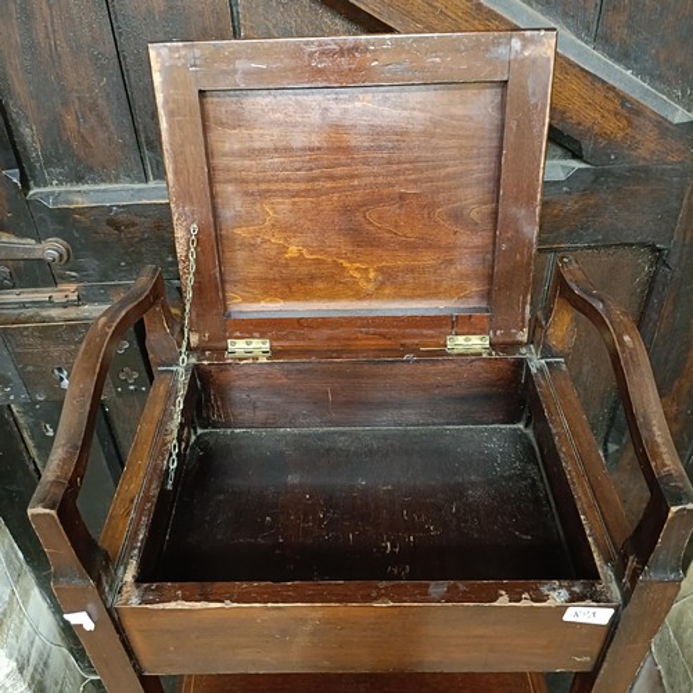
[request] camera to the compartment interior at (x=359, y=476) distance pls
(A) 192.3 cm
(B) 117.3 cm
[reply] B
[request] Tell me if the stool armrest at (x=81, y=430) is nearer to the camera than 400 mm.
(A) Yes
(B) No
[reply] B
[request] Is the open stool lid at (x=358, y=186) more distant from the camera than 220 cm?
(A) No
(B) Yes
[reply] A
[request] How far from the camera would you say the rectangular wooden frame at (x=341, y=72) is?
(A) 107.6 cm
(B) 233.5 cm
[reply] A
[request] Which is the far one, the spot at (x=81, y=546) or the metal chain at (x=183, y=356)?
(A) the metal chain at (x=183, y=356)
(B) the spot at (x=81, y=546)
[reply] A
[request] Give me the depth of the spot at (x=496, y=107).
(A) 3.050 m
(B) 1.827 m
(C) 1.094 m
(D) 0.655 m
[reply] C
